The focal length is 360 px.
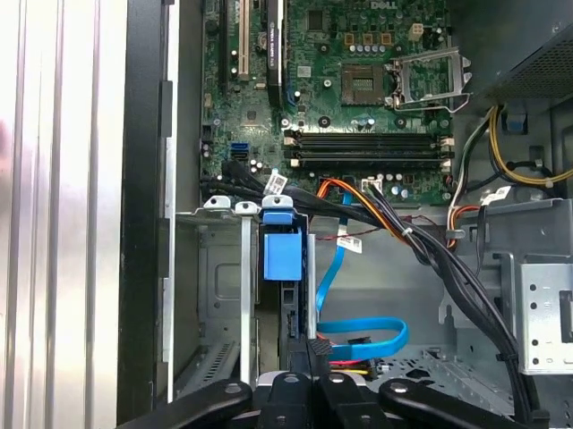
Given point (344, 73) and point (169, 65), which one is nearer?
point (169, 65)

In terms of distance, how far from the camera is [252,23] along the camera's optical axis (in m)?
0.35

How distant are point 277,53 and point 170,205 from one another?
6.39 inches

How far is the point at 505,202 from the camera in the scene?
0.26 m

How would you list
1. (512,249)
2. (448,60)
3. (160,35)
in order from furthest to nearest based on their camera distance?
1. (448,60)
2. (512,249)
3. (160,35)

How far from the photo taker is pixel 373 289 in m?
0.36

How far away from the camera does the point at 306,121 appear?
0.35m

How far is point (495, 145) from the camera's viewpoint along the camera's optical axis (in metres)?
0.32

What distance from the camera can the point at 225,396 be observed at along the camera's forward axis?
0.10 meters

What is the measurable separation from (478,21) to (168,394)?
377 millimetres

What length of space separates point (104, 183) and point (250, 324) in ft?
0.82

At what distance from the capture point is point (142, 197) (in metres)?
0.18

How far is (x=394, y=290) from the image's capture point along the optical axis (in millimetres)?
356

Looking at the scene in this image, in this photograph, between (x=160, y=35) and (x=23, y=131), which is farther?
(x=23, y=131)

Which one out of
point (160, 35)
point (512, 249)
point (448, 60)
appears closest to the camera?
point (160, 35)

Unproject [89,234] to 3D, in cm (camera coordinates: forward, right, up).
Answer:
(35.8, -19.8, -1.5)

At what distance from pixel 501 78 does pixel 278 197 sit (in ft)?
0.72

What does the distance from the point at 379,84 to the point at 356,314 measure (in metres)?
0.23

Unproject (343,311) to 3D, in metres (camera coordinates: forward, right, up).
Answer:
(0.355, 0.058, -0.092)

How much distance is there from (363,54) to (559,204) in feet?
0.74

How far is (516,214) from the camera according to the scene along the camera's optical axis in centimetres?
24.8

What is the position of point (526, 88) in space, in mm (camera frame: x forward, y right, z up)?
(298, 206, 112)
